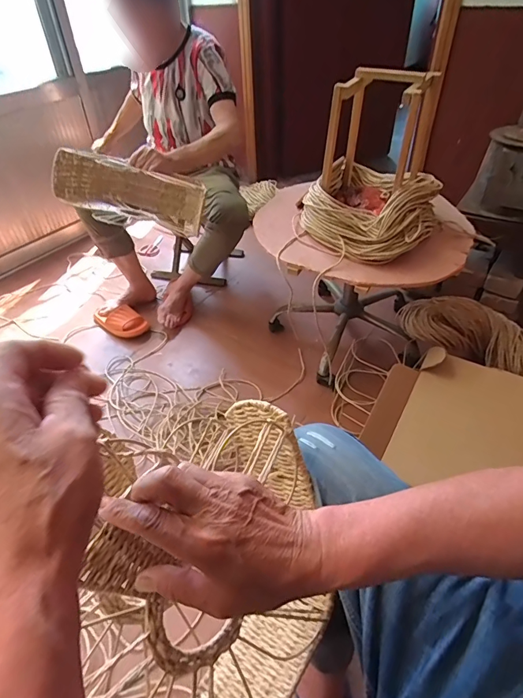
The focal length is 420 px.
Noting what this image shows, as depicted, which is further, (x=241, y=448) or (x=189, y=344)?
(x=189, y=344)

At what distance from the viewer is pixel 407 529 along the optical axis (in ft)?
1.083

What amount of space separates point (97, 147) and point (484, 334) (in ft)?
4.967

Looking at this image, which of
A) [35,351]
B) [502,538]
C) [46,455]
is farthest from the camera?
[502,538]

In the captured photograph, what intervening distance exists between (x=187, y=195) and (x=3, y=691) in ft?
3.774

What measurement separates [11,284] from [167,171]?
1.012 meters

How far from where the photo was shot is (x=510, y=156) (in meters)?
1.090

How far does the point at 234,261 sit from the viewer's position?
1658mm

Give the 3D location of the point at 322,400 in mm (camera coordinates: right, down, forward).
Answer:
(171, 144, 1161)

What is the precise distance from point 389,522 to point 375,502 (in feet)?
0.072

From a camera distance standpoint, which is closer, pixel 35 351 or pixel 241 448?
pixel 35 351

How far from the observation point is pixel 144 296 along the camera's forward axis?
4.868ft

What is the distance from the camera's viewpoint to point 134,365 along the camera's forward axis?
128.0 centimetres

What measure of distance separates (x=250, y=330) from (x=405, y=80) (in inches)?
32.12

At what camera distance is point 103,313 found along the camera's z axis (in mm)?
1433

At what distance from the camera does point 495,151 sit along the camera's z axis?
111.1cm

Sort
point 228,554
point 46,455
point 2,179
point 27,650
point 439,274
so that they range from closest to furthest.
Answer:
1. point 27,650
2. point 46,455
3. point 228,554
4. point 439,274
5. point 2,179

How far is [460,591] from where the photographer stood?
0.407 m

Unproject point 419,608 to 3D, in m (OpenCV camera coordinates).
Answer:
(0.154, 0.252, 0.406)

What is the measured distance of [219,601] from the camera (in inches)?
12.10

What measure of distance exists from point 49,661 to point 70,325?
4.523ft

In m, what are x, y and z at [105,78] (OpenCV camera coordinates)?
(-0.645, -1.118, 1.729)

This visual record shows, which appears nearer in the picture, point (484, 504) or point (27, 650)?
point (27, 650)
